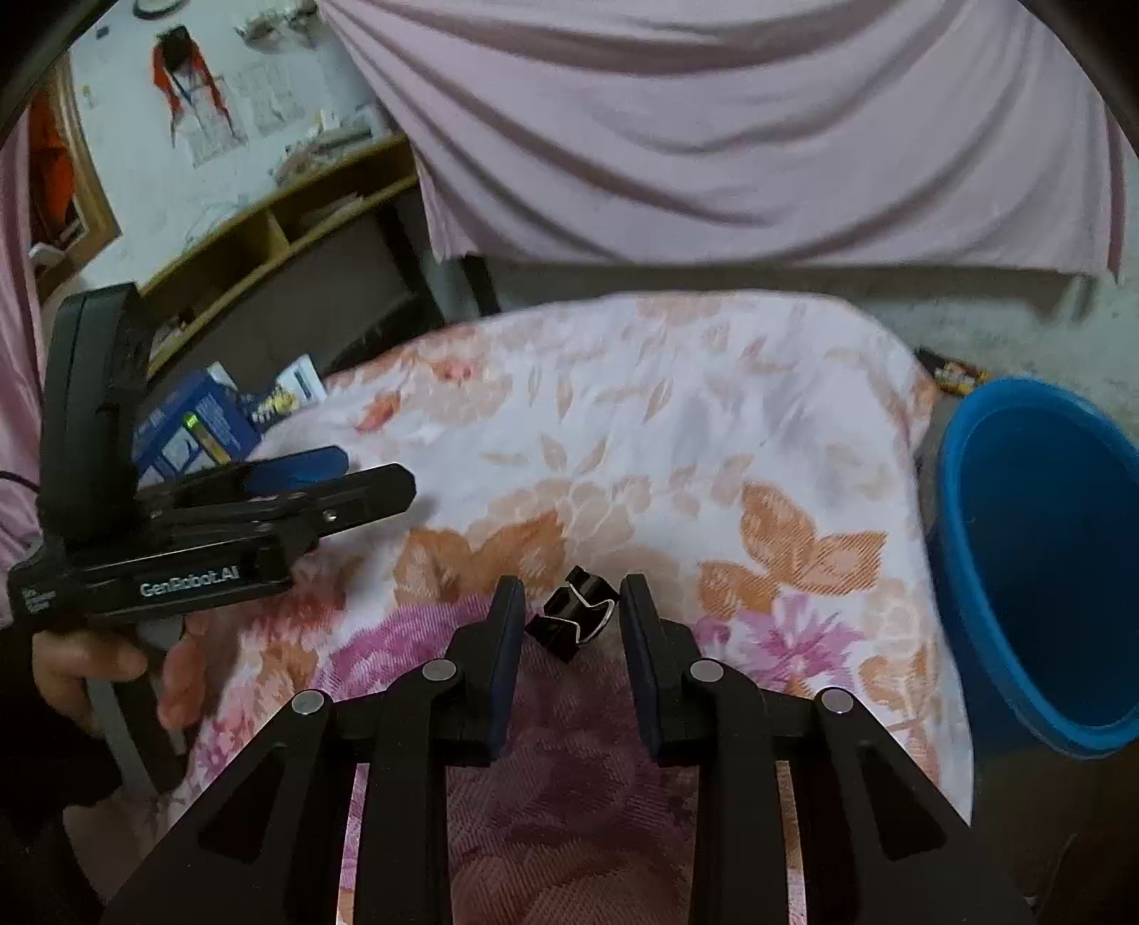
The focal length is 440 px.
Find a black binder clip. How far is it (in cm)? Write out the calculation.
Location: (579, 614)
Edge pixels: (547, 649), (604, 579)
Apparent span = sqrt((604 - 547)**2 + (649 - 579)**2) = 90 px
True span ~ 2.6 cm
Depth = focal length * true span / apparent span = 440 * 2.6 / 90 = 12.7 cm
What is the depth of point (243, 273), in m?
0.76
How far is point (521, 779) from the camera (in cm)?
10.0
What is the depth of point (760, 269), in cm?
89.8
